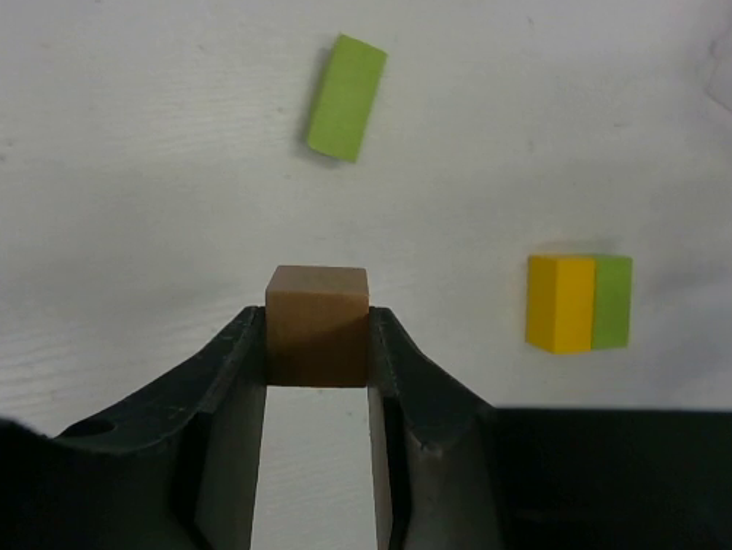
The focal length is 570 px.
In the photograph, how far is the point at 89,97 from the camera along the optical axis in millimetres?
230

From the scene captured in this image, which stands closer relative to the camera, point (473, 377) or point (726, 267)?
point (473, 377)

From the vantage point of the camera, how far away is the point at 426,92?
0.932 feet

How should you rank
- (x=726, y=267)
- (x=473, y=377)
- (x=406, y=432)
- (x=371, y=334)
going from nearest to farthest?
1. (x=406, y=432)
2. (x=371, y=334)
3. (x=473, y=377)
4. (x=726, y=267)

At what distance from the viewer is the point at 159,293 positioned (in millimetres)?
251

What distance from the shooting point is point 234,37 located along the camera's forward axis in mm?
248

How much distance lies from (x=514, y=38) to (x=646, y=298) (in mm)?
175

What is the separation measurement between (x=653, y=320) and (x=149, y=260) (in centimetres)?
29.5

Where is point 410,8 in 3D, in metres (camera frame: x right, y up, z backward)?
(0.022, 0.132, -0.275)

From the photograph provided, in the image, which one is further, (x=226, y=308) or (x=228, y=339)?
(x=226, y=308)

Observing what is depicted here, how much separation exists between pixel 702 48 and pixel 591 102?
0.296 ft

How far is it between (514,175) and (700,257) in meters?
0.148

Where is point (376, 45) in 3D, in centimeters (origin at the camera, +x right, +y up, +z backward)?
(0.5, 11.1, -27.2)

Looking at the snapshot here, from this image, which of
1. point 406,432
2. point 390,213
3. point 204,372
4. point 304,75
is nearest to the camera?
point 406,432

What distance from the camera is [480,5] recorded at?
289 millimetres

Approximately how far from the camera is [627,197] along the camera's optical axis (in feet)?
1.107

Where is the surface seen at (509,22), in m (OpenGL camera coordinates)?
(0.076, 0.133, -0.296)

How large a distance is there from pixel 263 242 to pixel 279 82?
2.93 inches

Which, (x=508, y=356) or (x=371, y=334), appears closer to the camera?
(x=371, y=334)

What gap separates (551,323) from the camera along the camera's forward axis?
30.3 centimetres

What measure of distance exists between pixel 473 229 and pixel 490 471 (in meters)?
0.274

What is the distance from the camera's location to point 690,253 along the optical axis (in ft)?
1.179

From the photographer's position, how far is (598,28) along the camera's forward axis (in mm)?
316
